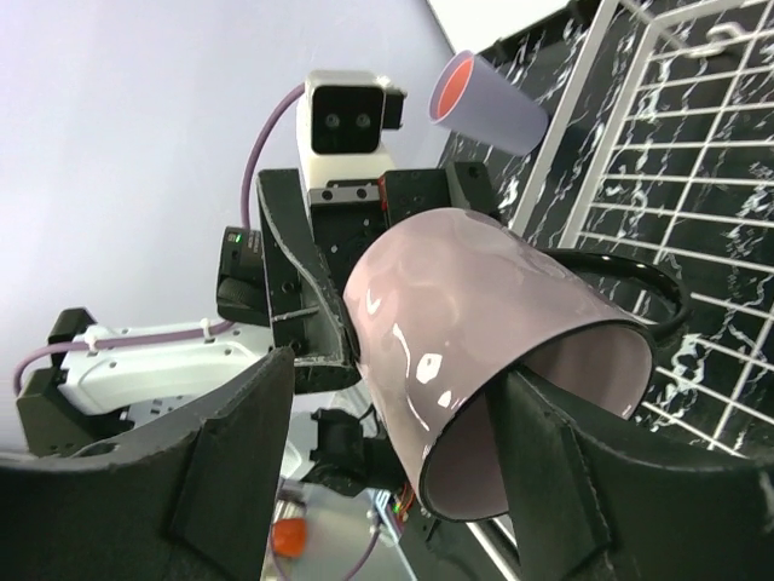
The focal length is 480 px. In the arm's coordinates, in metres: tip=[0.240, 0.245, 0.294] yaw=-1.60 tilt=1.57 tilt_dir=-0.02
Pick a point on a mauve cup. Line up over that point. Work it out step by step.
Mauve cup: at (452, 299)
Spot straight below the gripper: (390, 358)
Error right in the picture ~ 0.025 m
Error up in the picture ~ 0.009 m
Picture right, in the arm's axes = (cos(yaw), sin(yaw)) = (cos(-1.60), sin(-1.60)) = (-0.029, -1.000)
Picture up, in the arm's axes = (-sin(yaw), cos(yaw)) = (1.000, -0.029)
Move = error right * picture right + error up * picture up = 0.025 * (-0.029, -1.000) + 0.009 * (1.000, -0.029) = (0.008, -0.025) m
New position = tip + move = (0.240, 0.245) + (0.008, -0.025) = (0.248, 0.220) m
Distance to move = sqrt(0.008**2 + (-0.025)**2) = 0.026 m
Lined up to begin with (within 0.02 m)? 0.026 >= 0.02, so no
